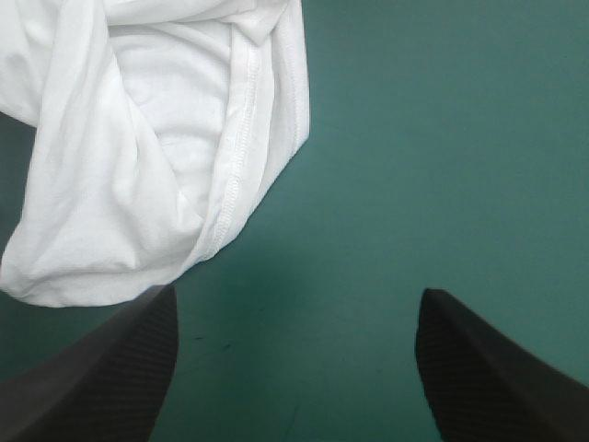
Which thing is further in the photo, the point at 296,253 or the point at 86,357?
the point at 296,253

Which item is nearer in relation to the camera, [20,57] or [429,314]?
[429,314]

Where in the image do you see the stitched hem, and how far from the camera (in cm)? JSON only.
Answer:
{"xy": [236, 184], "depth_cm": 30.1}

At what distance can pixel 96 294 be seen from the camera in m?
0.280

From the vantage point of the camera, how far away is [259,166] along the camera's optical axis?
0.303 metres

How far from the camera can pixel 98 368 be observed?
7.9 cm

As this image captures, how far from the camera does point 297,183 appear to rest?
0.312m

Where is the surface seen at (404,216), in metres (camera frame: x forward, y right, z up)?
(0.316, 0.077, -0.012)

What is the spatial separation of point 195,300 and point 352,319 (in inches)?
4.08

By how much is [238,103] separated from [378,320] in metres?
0.174

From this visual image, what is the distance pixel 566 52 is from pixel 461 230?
0.162m

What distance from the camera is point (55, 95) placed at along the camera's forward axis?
295 millimetres

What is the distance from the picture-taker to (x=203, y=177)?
302mm

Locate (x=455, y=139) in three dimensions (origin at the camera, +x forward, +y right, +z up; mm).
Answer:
(327, 116, 43)

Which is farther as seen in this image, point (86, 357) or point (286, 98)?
point (286, 98)

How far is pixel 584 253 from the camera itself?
32.5cm

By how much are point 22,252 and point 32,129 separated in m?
0.080

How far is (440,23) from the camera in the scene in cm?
33.8
